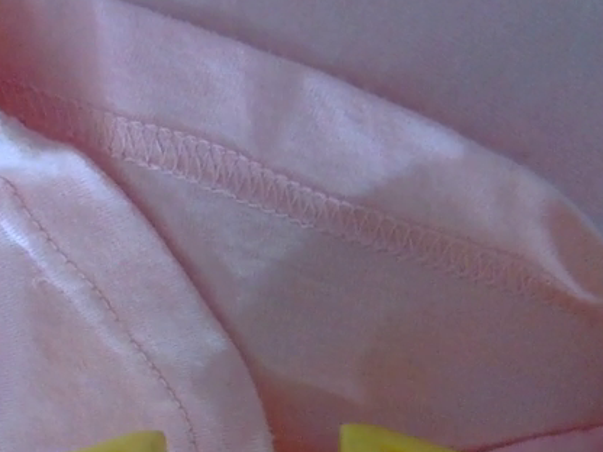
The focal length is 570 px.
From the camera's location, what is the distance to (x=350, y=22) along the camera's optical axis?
8.2cm

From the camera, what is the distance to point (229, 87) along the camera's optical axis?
8.6 centimetres

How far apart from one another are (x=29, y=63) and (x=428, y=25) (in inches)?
2.38

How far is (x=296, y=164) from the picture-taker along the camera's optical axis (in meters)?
0.091

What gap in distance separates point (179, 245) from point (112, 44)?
0.035m

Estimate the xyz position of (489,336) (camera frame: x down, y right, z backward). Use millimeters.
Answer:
(19, 32, -100)

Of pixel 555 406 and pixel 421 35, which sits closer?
pixel 421 35

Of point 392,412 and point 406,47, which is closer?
point 406,47

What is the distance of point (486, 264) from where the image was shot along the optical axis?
0.095 meters

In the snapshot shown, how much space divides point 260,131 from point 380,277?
0.032 metres

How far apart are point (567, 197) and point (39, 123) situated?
0.083 meters

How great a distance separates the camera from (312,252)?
0.096 meters

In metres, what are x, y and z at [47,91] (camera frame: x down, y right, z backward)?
(-0.022, -0.041, -0.087)

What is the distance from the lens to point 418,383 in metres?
0.105

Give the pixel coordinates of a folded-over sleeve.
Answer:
(71, 297)

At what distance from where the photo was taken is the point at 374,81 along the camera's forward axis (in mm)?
85

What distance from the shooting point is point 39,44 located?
0.085 metres

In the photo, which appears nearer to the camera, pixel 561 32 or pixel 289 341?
pixel 561 32
